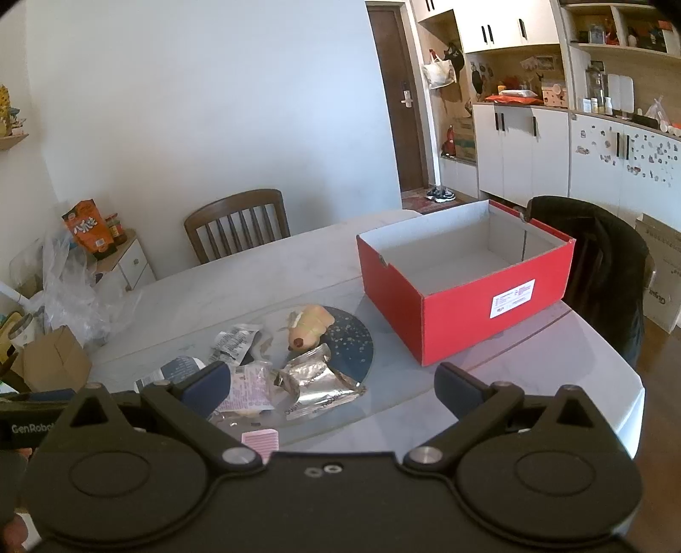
Find the depth of the surface at [511, 418].
1) 7 cm
2) 16 cm
1)
Taking depth into account, what's the distance between the surface at [493, 178] and the surface at [367, 292]?
1) 244 cm
2) 430 cm
3) 757 cm
4) 1335 cm
1)
How far does the surface at [245, 101] sit from the surface at [252, 356]?
1) 195 cm
2) 117 cm
2)
How far apart, point to point, are the surface at [101, 331] and the surface at [109, 110]?
1) 49 cm
2) 73 cm
3) 108 cm
4) 33 cm
3)
The surface at [245, 101] is how far from the camera?
1) 172 cm
2) 115 cm
3) 77 cm
2)
Looking at this photo, what's the depth of the surface at [493, 178]?
1) 60 cm
2) 235 cm
3) 119 cm
4) 464 cm
2)
i need the depth for the surface at [367, 292]
1) 54 cm
2) 79 cm
1)
